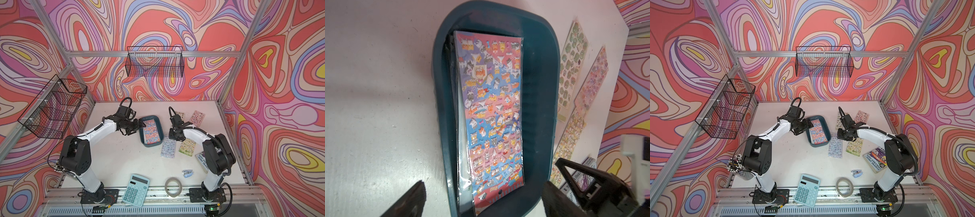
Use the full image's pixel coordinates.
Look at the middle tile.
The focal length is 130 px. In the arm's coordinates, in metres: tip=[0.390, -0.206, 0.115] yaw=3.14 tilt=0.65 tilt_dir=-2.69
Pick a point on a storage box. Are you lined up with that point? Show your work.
Storage box: at (539, 99)
Going straight down, the gripper lands at: (440, 142)
Error right in the picture: about 0.147 m
Error up in the picture: about 0.046 m
Picture right, in the arm's axes = (cos(yaw), sin(yaw)) = (cos(3.14), sin(3.14)) = (-1.000, 0.002)
Picture up, in the arm's axes = (-sin(yaw), cos(yaw)) = (-0.002, -1.000)
Move = error right * picture right + error up * picture up = 0.147 * (-1.000, 0.002) + 0.046 * (-0.002, -1.000) = (-0.147, -0.046) m
New position = tip + move = (0.390, -0.206) + (-0.147, -0.046) = (0.243, -0.252) m
Length of the move = sqrt((-0.147)^2 + (-0.046)^2) = 0.154 m
Lined up (within 0.02 m)? 0.154 >= 0.02, so no
